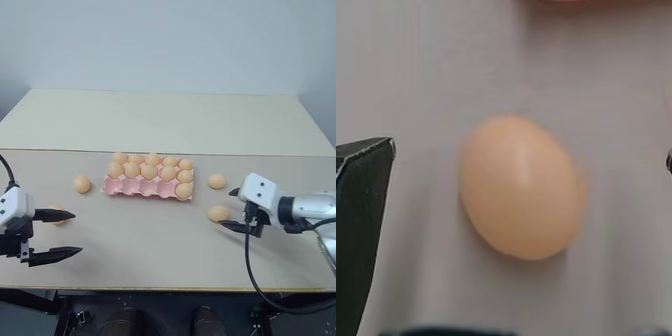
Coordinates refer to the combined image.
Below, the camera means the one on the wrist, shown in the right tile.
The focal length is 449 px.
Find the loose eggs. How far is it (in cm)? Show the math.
Location: (522, 187)
Edges: (472, 130), (566, 247)
Span in pixels = √((566 − 472)² + (247 − 130)²) = 150 px
Physical span ≈ 4.5 cm
Distance = focal length × physical span / span in pixels = 449 × 4.5 / 150 = 13.5 cm
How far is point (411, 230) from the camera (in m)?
0.139
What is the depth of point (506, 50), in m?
0.176
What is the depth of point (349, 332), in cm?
7.1
